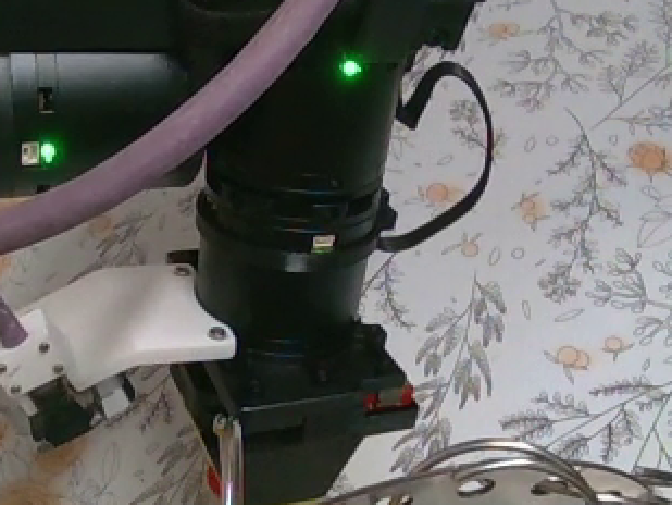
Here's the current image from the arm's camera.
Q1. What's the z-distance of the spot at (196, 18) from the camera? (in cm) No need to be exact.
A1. About 20cm from the camera.

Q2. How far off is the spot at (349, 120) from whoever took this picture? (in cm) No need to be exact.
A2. It's about 23cm away.

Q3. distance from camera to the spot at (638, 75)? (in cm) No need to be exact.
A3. Around 50cm.

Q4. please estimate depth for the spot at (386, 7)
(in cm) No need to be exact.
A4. About 20cm from the camera.

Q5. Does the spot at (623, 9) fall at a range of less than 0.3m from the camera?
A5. No

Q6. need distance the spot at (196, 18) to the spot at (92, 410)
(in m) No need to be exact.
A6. Straight line: 0.13m.

